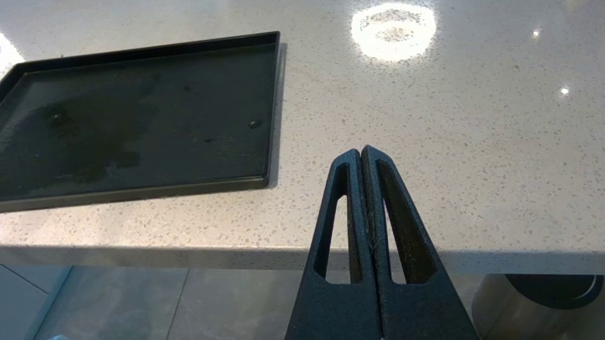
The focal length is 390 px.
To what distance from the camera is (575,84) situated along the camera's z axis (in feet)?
1.227

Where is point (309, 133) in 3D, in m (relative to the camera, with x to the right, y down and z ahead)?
(0.007, -0.035, 0.382)

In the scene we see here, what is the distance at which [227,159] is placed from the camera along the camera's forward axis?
1.223 feet

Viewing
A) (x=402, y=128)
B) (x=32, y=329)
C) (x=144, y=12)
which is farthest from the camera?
(x=32, y=329)

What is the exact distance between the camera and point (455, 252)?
0.923 ft

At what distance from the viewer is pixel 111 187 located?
371 millimetres

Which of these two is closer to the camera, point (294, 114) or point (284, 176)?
point (284, 176)

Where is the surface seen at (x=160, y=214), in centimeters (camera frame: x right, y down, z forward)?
(-11.9, 3.8, 33.5)

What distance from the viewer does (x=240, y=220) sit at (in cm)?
32.4

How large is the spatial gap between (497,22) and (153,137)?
0.420m

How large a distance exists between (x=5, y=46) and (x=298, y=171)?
520 mm

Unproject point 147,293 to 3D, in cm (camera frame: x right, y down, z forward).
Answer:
(-44.8, 36.0, 115.1)

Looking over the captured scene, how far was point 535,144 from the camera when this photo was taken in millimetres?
333

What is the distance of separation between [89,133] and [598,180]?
0.488 meters

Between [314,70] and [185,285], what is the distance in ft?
2.967

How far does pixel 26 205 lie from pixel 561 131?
1.600 feet

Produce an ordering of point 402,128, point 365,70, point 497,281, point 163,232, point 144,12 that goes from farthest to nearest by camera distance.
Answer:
point 497,281, point 144,12, point 365,70, point 402,128, point 163,232

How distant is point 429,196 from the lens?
12.38 inches

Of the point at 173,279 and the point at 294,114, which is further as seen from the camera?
the point at 173,279

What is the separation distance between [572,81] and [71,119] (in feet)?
1.762

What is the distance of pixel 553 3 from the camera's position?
1.524 feet

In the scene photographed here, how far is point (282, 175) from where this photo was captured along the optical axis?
352 millimetres
